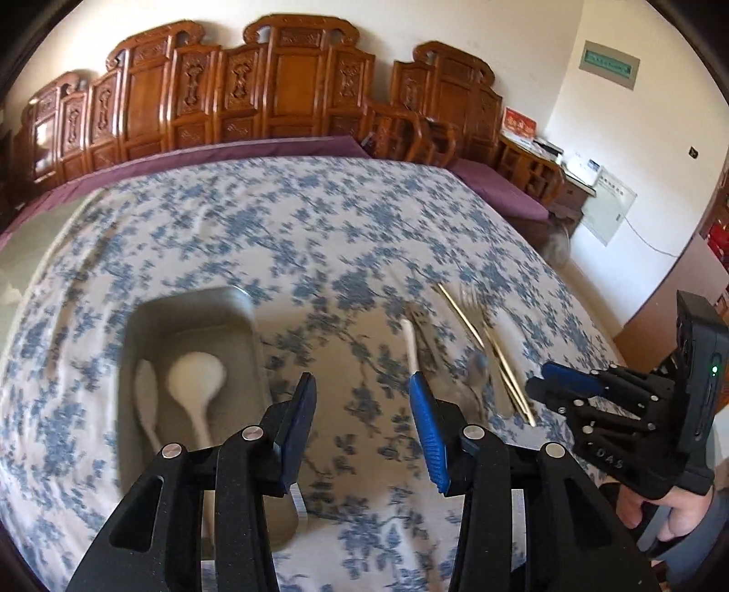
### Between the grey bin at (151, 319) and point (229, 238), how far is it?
178 mm

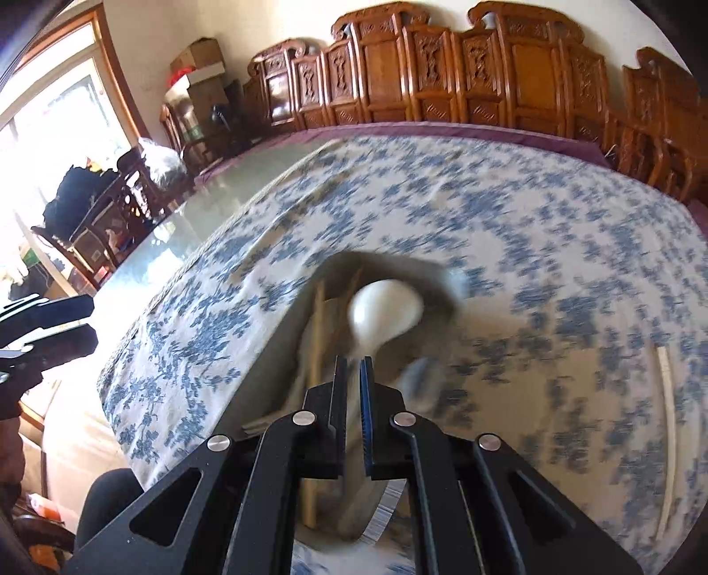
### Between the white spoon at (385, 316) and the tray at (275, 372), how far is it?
94 mm

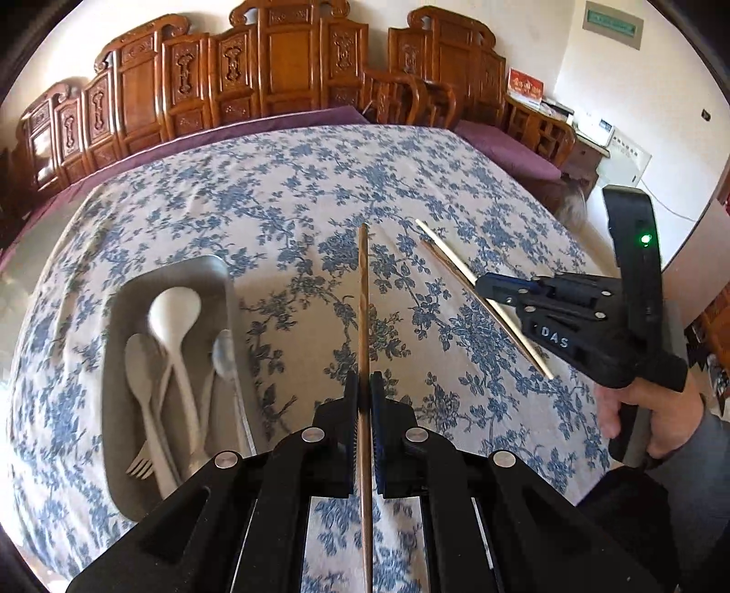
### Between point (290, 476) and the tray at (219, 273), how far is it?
213 mm

